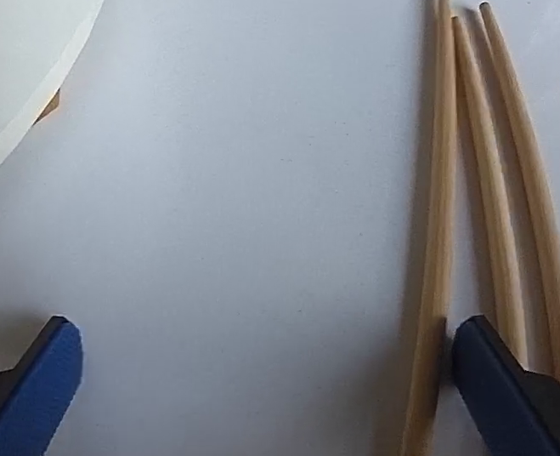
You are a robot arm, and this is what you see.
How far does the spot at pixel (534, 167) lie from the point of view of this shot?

approximately 13.8 cm

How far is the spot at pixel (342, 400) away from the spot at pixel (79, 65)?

approximately 13.0 cm

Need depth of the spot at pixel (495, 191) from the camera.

approximately 13.4 cm

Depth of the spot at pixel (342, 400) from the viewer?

approximately 11.5 cm

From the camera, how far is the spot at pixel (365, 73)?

approximately 15.7 cm

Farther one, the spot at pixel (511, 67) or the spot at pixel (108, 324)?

the spot at pixel (511, 67)

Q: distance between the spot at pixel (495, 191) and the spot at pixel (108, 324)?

approximately 10.7 cm

